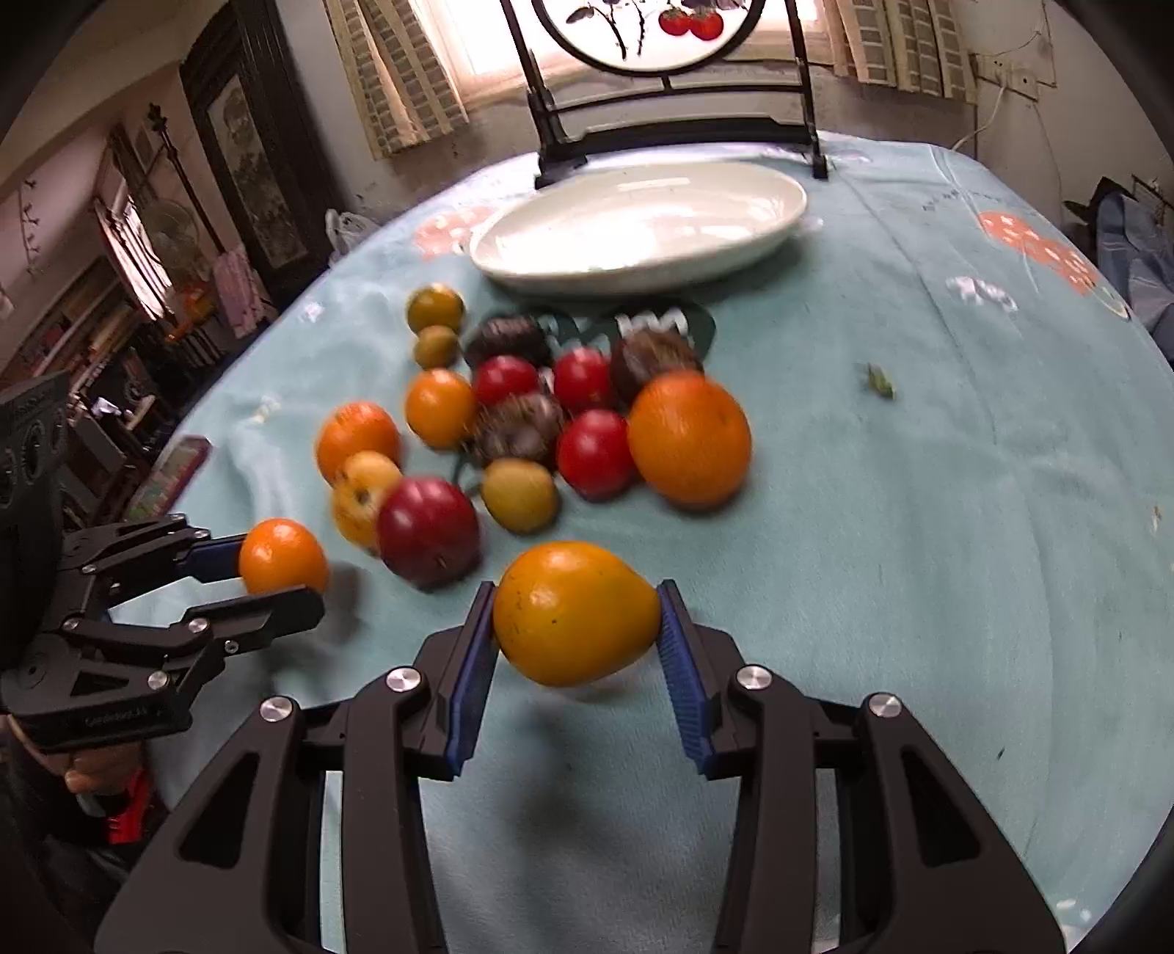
Trading the positions of the yellow-orange pear-shaped fruit @ (577, 613) and the small green scrap @ (881, 382), which of them, the small green scrap @ (881, 382) or the yellow-orange pear-shaped fruit @ (577, 613), moves to the left?
the small green scrap
Right or left: which direction should I push the small green scrap @ (881, 382) to close its gap with the photo's centre line?
left
